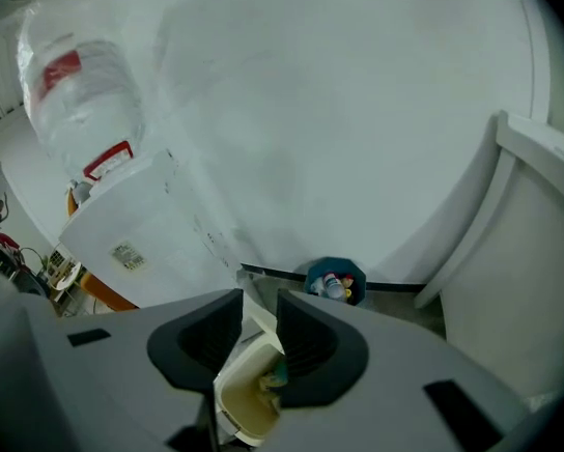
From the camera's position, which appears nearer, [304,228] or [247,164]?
[247,164]

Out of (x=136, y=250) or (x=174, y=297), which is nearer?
(x=136, y=250)

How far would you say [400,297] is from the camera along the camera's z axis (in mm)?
675

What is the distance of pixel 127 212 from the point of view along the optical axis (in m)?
0.20

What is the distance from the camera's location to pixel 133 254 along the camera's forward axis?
0.24 m

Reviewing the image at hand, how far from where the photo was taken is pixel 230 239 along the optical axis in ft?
2.53

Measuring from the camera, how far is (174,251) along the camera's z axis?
28.9 cm

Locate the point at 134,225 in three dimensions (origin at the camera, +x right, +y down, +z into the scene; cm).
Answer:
(-27.3, 0.4, 21.9)

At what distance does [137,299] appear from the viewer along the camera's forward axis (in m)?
0.29

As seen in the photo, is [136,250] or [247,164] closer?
[136,250]

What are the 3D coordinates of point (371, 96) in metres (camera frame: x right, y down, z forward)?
(0.198, -0.266, 0.249)

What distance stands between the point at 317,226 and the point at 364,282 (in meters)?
0.27

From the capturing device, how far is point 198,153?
459 mm

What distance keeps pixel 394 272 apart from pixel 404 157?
501 mm

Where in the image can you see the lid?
[261, 320]

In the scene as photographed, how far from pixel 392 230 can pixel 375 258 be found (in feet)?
0.51

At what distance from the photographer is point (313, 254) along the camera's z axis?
2.179 feet

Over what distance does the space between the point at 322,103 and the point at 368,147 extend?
14.9cm
